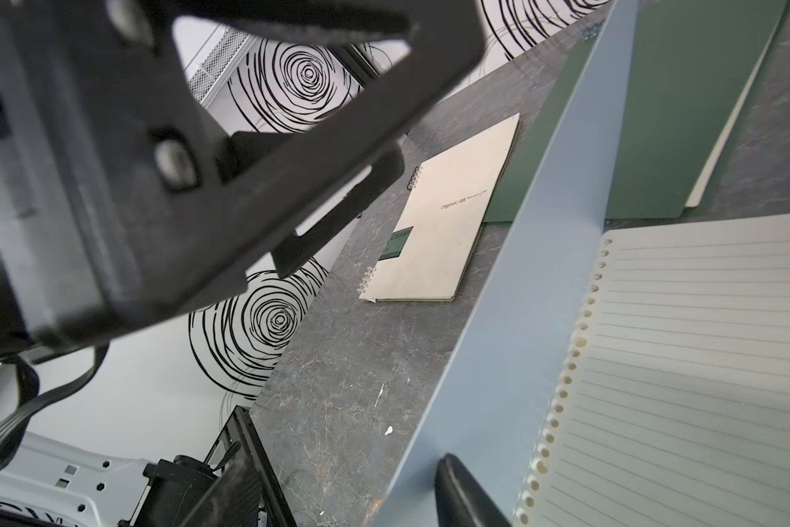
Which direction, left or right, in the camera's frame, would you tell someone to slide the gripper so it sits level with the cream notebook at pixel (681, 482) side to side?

Right

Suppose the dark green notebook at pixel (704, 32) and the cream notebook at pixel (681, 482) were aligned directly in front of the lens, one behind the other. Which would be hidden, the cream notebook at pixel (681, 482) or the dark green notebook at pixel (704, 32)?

The dark green notebook

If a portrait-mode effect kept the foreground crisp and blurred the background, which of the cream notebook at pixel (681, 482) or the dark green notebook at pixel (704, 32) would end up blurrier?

The dark green notebook

